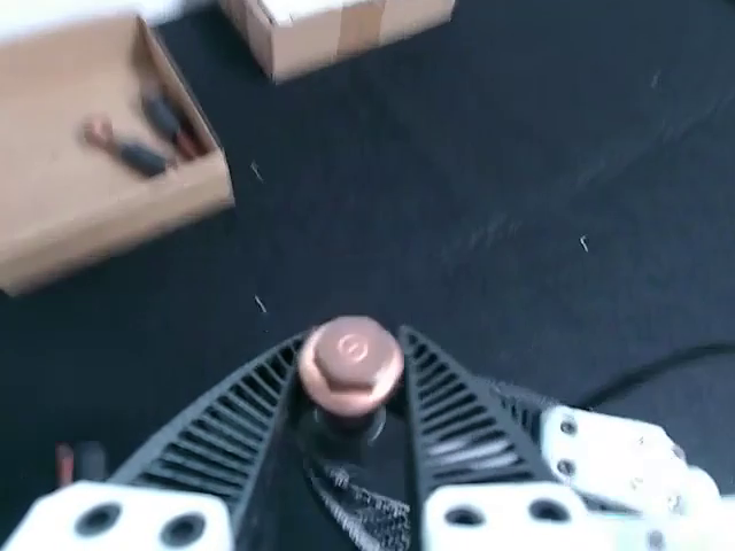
So how far is pixel (720, 410) from pixel (76, 28)? In cm, please.
approx. 49.7 centimetres
Along the viewing direction, how far away is pixel (76, 28)? In cm, please.
approx. 35.3 centimetres
Give me the range from the camera to pixel (325, 56). In cm, please.
approx. 41.8 centimetres
If I'm looking through this camera, how far away is pixel (535, 223)? In cm, please.
approx. 38.1 centimetres
camera-to-pixel (381, 133) minus camera-to-pixel (100, 349)? In cm, please.
approx. 9.7 centimetres
